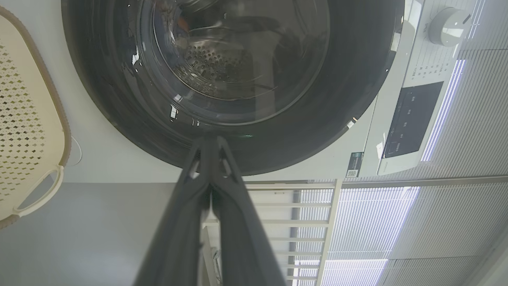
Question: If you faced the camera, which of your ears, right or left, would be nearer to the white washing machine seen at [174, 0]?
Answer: right

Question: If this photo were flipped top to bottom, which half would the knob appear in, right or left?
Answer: right

